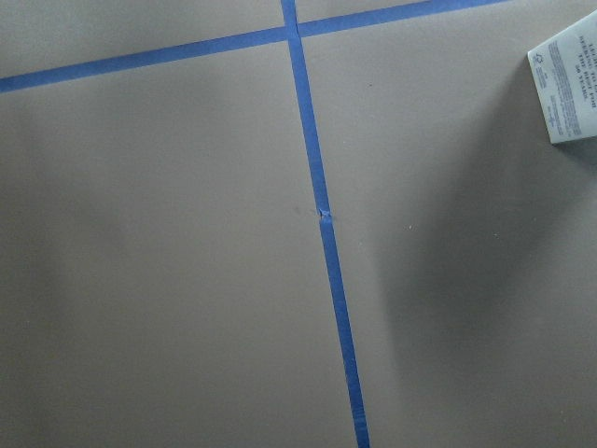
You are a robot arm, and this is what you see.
Depth of the spot at (437,355) minus depth of the milk located at (569,89)? Roughly is fine.

5 centimetres

depth from camera for the spot at (402,156)
Roughly is fine.

32 centimetres

Estimate, in the real 3D scene, the distance from the spot at (554,188) to the milk located at (569,89). Roughly is fine.

8 centimetres

What's the camera's distance to the spot at (460,386)? Roughly is fine.

34 centimetres

Tell me how far into the scene the spot at (277,434) sits, measured from the camera. Roughly is fine.

34 centimetres

Where along the depth axis is the spot at (395,85), counting from the camera? Roughly is fine.

32 centimetres

